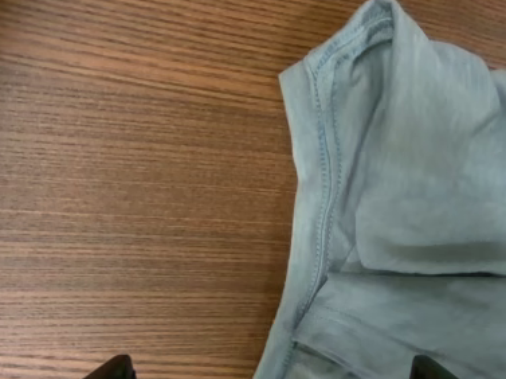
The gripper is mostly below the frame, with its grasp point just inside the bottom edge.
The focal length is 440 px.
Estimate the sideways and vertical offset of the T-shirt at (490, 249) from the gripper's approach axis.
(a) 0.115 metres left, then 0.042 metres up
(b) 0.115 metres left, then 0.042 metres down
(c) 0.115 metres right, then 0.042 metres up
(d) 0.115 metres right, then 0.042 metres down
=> (d) 0.115 metres right, then 0.042 metres down
